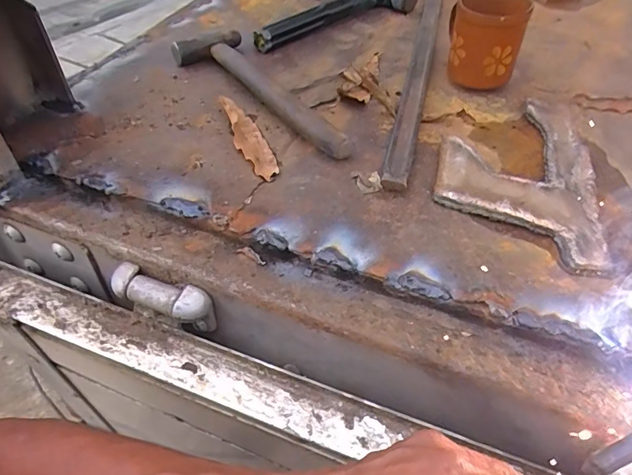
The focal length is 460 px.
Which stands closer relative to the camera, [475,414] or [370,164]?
[475,414]

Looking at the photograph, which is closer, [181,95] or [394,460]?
[394,460]

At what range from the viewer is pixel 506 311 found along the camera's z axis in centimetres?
31.7

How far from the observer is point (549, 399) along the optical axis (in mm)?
288

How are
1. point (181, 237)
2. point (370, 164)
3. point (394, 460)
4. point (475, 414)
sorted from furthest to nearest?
1. point (370, 164)
2. point (181, 237)
3. point (475, 414)
4. point (394, 460)

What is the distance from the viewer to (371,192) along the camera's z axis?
15.62 inches

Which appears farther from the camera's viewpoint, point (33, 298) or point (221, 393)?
point (33, 298)

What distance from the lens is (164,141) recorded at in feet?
1.51

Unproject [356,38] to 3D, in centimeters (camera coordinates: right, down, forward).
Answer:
(5.6, -27.8, 64.3)

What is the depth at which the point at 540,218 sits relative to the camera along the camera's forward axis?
374 millimetres

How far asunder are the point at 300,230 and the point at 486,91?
0.31m

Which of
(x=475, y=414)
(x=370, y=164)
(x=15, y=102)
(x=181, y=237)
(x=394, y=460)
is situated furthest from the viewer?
(x=15, y=102)

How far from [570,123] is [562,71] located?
0.14 metres

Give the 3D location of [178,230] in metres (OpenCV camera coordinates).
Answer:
(-0.115, -0.006, 0.387)

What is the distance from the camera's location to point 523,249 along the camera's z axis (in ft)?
1.18

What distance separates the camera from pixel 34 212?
15.97 inches

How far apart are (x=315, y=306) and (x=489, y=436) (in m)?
0.16

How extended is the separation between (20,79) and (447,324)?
477 mm

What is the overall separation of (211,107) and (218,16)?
10.48 inches

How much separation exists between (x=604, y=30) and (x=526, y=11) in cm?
29.2

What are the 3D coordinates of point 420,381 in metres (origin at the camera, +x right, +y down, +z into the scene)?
(0.074, 0.101, 0.324)

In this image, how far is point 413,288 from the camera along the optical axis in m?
0.33

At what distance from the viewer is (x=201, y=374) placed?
0.35m
